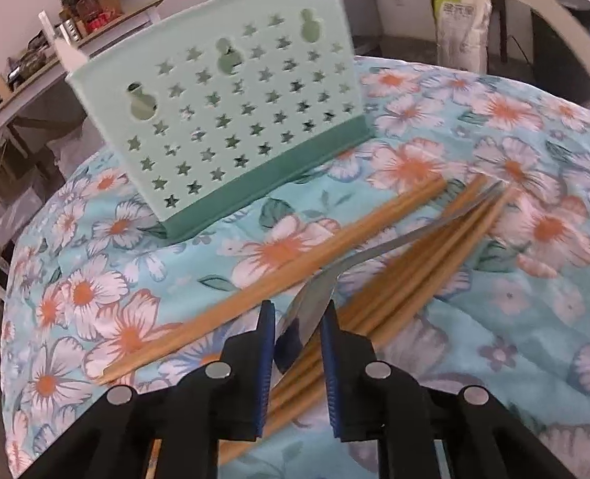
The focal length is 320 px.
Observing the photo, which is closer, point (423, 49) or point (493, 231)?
point (493, 231)

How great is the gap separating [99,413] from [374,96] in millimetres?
313

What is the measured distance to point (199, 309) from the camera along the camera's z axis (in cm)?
16.8

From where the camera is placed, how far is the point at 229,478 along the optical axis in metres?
0.105

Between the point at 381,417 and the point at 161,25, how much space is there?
20.1 cm

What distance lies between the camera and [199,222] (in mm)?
222

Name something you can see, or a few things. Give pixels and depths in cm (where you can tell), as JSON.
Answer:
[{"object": "metal utensil", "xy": [379, 249]}, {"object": "mint star-pierced basket", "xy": [232, 107], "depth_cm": 19.1}]

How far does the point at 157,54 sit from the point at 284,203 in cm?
12.6

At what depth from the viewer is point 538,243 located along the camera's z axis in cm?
13.5

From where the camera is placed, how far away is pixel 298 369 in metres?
0.129

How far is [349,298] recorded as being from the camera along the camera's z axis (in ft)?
0.485

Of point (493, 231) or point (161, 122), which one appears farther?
point (161, 122)

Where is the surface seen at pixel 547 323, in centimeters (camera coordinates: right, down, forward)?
(11.3, 3.9, 10.8)

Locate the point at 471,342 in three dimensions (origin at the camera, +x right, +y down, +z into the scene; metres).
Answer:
(0.075, 0.044, 0.117)

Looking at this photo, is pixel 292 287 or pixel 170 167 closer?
pixel 292 287

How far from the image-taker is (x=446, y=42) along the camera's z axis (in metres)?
1.138

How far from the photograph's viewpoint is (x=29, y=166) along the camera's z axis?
1.367m

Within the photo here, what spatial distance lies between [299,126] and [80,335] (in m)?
0.209
